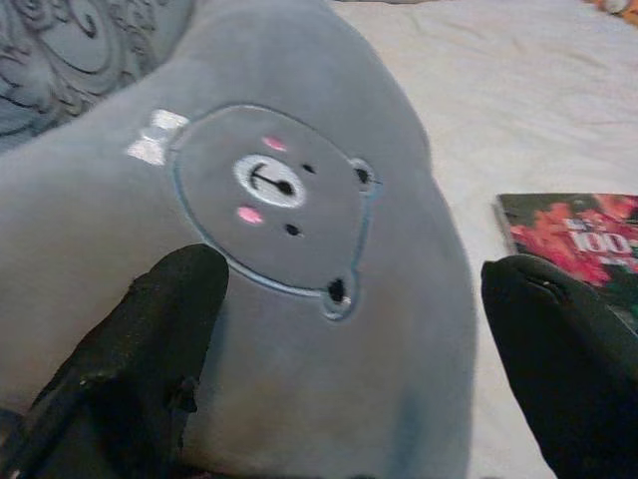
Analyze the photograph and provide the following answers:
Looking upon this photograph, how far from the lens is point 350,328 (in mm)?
139

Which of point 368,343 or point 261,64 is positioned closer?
point 368,343

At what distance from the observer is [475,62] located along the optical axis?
2.346 ft

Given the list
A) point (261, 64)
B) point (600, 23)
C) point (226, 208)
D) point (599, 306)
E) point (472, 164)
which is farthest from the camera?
point (600, 23)

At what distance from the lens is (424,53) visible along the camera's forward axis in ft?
2.44

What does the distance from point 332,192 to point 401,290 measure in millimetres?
48

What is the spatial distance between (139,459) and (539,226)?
40.2cm

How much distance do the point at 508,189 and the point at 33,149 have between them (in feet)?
1.44

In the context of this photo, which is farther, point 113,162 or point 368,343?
point 368,343

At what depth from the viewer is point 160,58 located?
0.880 ft

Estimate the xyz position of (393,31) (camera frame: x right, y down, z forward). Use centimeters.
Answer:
(14.5, -42.7, 82.6)

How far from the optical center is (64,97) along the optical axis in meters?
0.18

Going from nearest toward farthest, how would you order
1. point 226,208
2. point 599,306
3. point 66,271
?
point 599,306, point 66,271, point 226,208

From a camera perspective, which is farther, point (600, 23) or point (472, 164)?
point (600, 23)

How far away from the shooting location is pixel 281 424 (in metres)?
0.12

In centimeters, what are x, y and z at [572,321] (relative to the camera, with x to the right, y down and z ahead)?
(4.3, 1.4, 7.0)

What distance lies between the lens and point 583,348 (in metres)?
0.07

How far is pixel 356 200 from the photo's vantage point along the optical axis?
0.546 ft

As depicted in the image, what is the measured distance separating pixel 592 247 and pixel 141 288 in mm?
398

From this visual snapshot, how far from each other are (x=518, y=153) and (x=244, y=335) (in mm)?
488

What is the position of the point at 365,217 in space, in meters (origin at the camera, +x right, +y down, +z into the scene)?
(0.018, -0.010, 0.166)

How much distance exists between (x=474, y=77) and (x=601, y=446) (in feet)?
2.32

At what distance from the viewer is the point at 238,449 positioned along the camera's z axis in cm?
10.9
